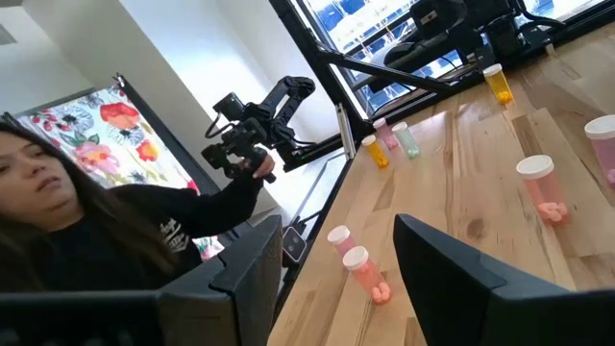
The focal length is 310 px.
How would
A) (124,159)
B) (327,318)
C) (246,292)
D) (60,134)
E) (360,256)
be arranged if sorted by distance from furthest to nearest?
1. (124,159)
2. (60,134)
3. (327,318)
4. (360,256)
5. (246,292)

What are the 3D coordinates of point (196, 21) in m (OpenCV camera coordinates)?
(-1.235, -1.594, 3.248)

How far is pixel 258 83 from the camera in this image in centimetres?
365.6

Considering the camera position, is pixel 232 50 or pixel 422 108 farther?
pixel 232 50

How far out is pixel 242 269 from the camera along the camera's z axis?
0.067 metres

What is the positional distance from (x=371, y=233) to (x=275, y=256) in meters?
0.366

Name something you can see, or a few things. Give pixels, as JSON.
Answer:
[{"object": "person", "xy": [114, 226]}]

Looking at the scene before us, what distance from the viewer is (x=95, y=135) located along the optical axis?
2.265 meters

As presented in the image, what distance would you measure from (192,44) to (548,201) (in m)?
3.451

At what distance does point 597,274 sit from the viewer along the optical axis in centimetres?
22.9

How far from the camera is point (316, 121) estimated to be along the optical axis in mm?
3599

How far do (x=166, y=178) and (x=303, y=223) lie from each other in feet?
7.657

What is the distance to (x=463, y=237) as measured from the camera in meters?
0.331

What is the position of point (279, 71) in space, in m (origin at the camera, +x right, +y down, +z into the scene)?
(-0.405, -1.181, 3.607)

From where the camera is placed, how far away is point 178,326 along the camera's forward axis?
0.039 meters

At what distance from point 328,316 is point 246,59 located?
368.6 cm

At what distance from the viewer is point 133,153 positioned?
242.3 cm

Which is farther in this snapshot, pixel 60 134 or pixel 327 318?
pixel 60 134
